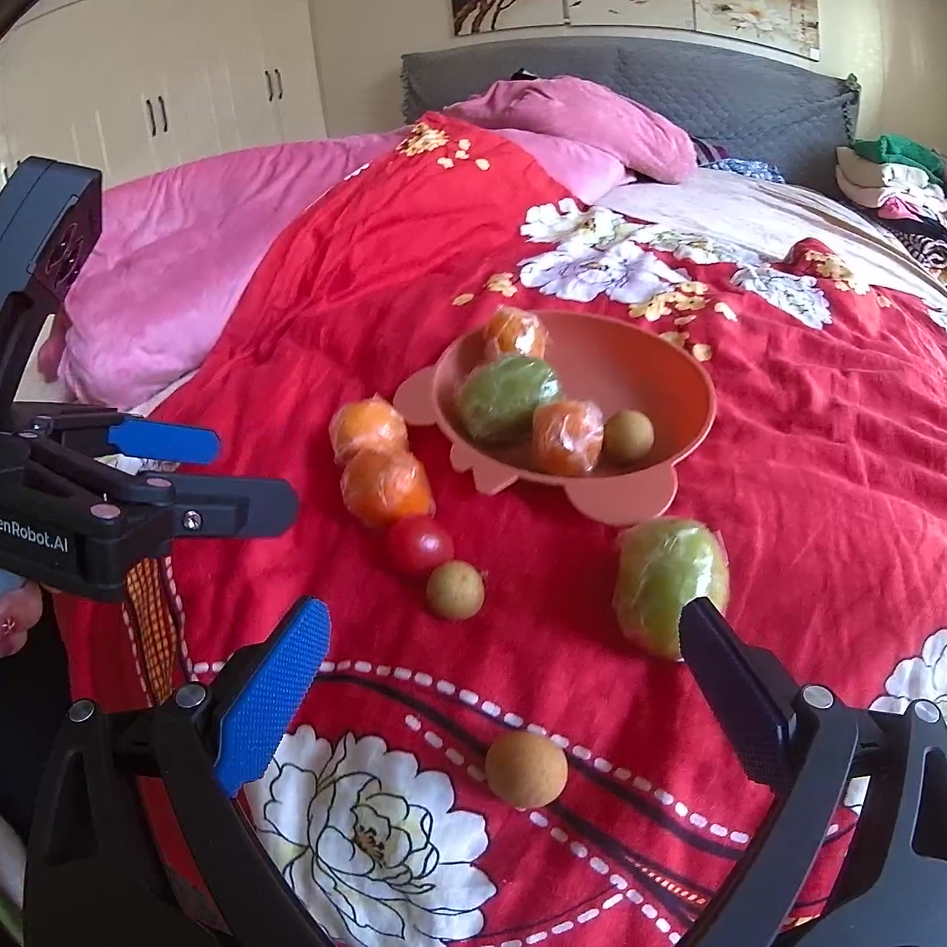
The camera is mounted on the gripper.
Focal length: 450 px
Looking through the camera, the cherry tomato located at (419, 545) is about 170 mm away.
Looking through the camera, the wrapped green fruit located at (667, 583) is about 134 mm away.
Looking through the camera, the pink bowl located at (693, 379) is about 222 mm away.
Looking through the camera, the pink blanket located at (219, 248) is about 321 mm away.
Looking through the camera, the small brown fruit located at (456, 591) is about 158 mm away.
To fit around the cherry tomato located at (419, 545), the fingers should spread 23 mm.
